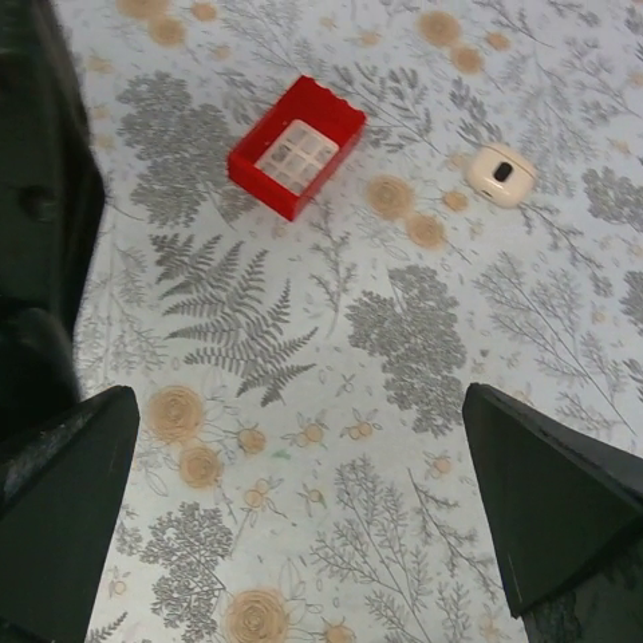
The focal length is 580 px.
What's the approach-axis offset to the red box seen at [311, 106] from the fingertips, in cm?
That'd be 35.4 cm.
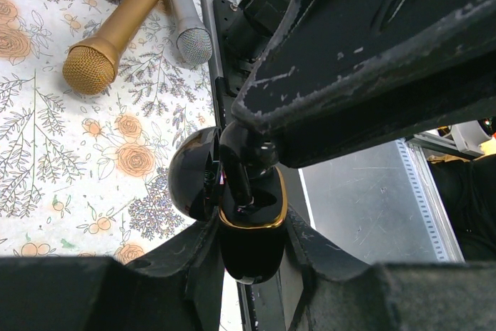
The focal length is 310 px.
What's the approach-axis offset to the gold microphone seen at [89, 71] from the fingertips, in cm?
That'd be 18.6 cm.
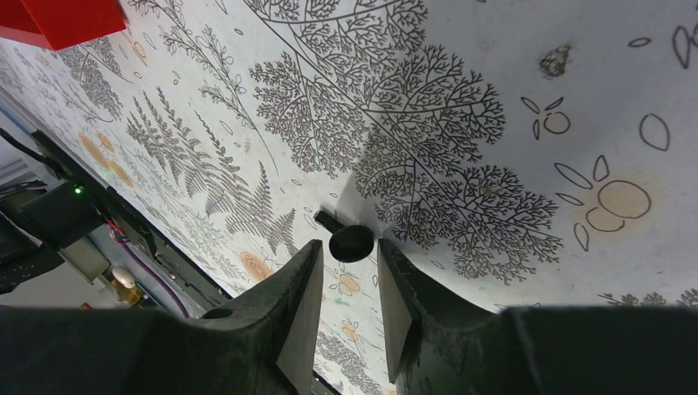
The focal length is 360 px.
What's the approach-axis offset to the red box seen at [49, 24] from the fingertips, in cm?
That'd be 6.2 cm.
